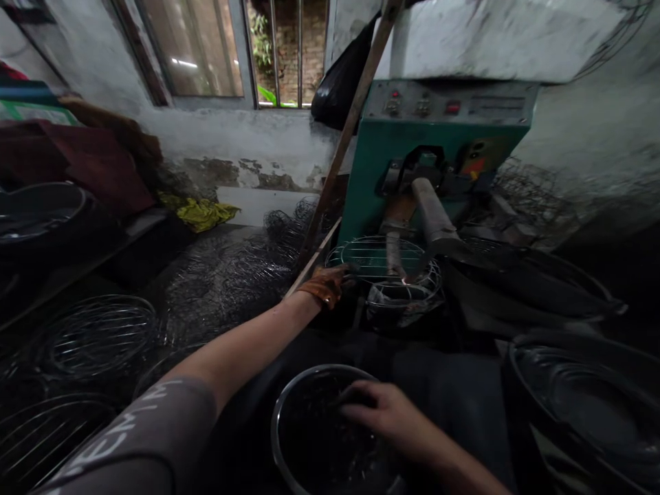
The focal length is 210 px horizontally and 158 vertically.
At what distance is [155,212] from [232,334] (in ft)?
4.415

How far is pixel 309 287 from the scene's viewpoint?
1.164 ft

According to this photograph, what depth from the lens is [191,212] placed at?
1388mm

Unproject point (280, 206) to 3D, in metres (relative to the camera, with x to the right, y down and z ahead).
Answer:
(-0.354, -0.387, 1.487)

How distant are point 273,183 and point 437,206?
1278mm

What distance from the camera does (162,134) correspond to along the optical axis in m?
1.192

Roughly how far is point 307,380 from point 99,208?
3.738 feet

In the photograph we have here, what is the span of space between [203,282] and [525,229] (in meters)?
1.300

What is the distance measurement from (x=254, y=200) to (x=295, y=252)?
80.8 cm

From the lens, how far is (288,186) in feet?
4.736

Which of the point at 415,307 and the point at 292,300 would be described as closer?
the point at 292,300

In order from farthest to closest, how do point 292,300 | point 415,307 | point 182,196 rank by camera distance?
point 182,196 → point 415,307 → point 292,300

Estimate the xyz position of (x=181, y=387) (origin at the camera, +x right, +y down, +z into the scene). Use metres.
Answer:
(-0.153, 0.192, 0.206)

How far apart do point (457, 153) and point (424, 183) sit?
15.7 cm

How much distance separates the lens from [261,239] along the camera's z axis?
1527 mm

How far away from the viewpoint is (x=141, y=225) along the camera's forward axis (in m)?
1.035

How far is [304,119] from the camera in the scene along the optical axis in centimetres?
108.8

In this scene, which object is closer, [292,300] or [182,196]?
[292,300]

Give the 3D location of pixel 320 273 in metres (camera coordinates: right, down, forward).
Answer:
(-0.019, 0.064, 0.398)

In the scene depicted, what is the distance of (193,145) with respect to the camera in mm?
1250

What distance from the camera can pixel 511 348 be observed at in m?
0.626

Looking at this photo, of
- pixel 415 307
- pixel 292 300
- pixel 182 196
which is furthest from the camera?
pixel 182 196
